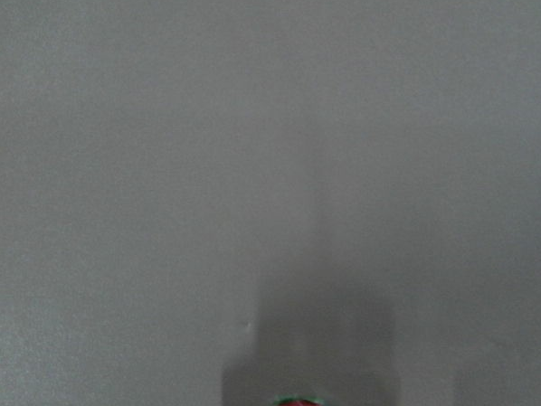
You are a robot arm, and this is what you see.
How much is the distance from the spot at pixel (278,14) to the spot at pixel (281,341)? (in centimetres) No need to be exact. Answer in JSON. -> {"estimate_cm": 12}
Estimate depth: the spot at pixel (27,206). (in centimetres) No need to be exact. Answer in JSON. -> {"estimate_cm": 16}
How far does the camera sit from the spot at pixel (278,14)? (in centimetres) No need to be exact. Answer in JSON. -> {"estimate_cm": 16}
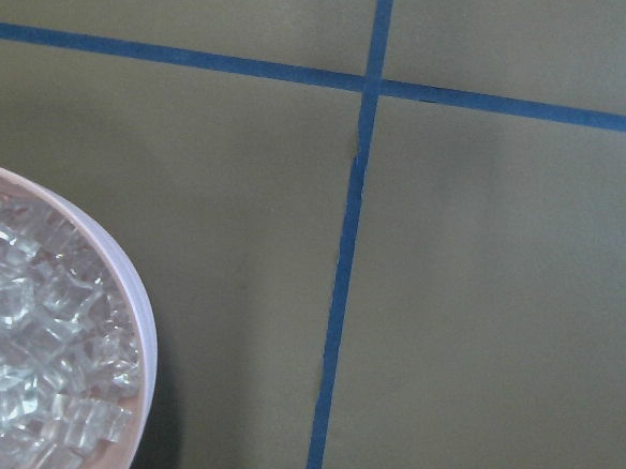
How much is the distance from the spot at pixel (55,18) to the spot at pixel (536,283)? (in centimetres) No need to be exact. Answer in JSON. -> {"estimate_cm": 35}
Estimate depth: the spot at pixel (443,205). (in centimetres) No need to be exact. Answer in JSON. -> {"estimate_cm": 31}
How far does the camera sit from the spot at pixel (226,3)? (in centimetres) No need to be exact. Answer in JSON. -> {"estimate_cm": 31}
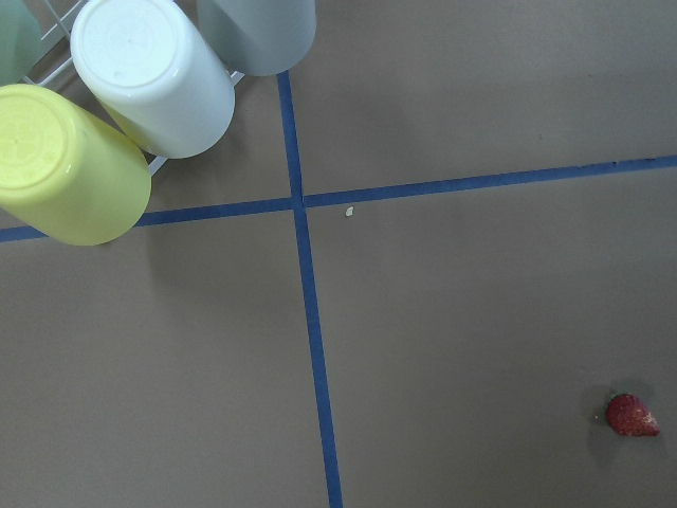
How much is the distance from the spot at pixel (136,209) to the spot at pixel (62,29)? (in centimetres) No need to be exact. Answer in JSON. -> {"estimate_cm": 18}
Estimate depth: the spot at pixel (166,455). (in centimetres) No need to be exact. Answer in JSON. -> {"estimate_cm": 36}
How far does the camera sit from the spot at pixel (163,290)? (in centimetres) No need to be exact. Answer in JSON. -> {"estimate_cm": 37}
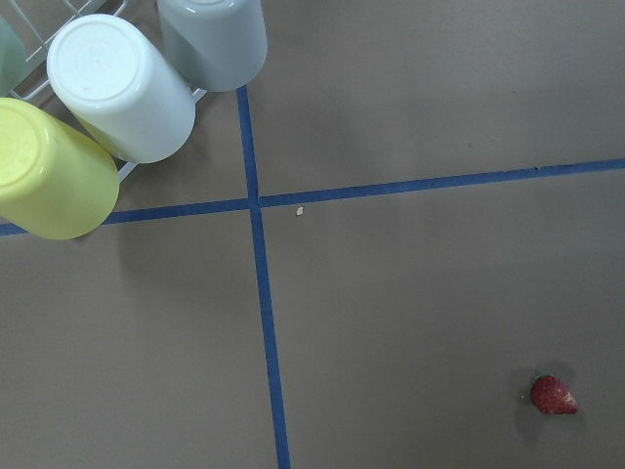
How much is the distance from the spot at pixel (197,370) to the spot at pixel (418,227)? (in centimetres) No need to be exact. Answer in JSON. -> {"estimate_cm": 23}
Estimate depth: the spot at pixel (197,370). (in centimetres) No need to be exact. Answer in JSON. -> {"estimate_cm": 37}
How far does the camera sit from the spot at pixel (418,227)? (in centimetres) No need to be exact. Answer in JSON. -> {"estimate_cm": 41}
